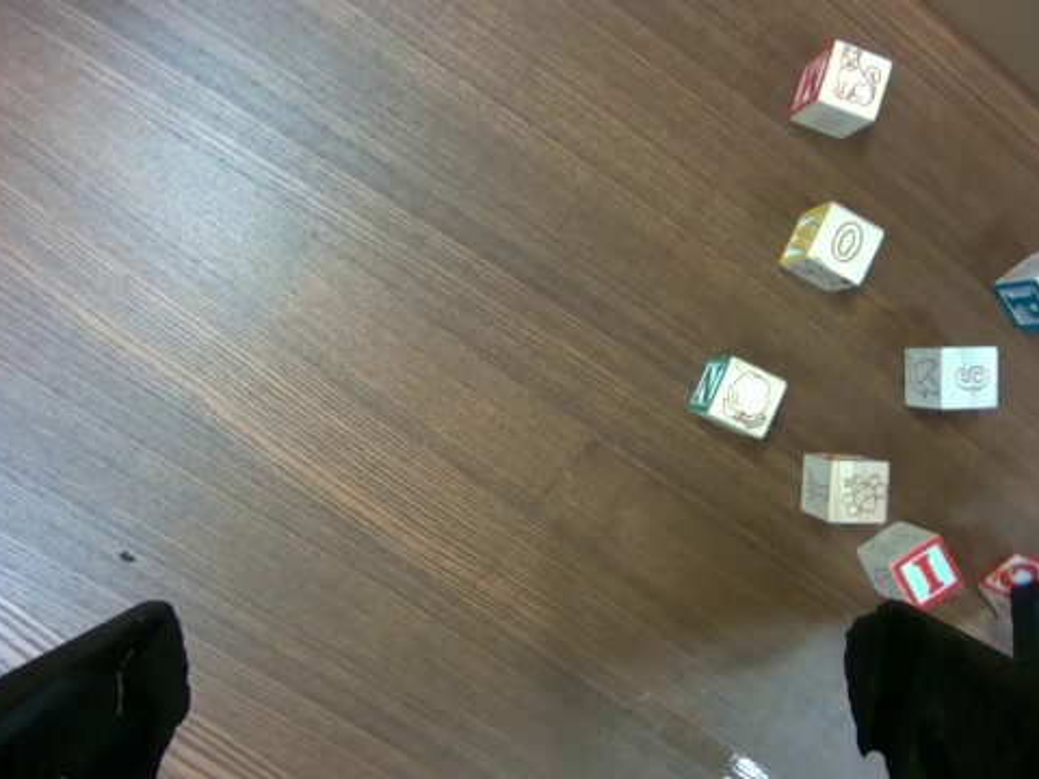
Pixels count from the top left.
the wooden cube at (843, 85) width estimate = 0.04 m.
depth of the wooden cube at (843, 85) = 0.33 m.
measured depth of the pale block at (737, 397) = 0.33 m.
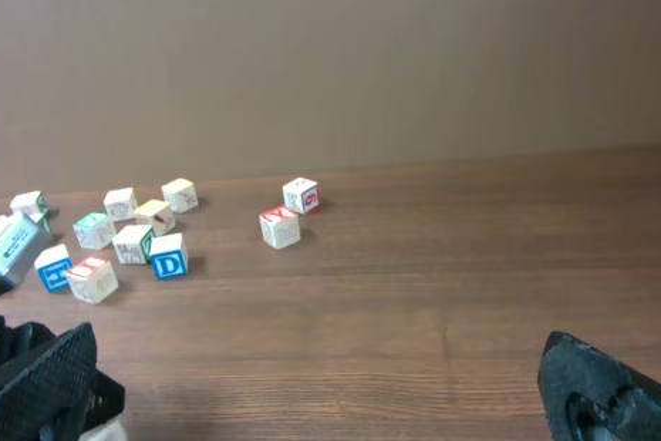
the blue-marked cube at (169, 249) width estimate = 0.03 m.
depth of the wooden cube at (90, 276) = 0.41 m.
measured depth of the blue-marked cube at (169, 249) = 0.44 m.
